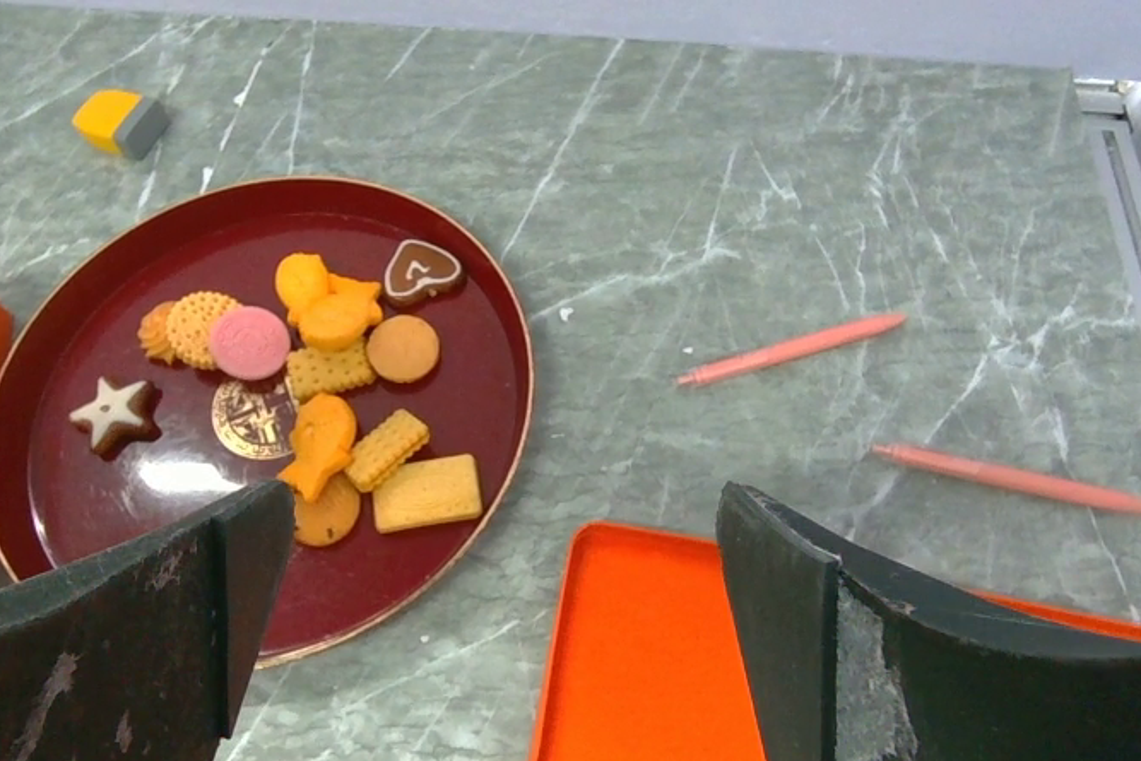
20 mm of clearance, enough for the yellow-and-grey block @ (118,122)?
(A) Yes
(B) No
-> (B) No
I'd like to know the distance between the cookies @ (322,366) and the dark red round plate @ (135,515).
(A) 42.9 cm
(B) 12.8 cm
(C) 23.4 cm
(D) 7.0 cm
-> (B) 12.8 cm
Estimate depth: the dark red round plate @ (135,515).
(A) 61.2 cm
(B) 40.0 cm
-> (B) 40.0 cm
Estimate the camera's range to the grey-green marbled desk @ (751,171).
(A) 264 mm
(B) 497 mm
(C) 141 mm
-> (B) 497 mm
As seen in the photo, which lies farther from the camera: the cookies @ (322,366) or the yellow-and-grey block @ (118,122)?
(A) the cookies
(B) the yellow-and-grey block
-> (B) the yellow-and-grey block
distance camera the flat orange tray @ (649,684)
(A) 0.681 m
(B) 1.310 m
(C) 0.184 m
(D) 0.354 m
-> (D) 0.354 m
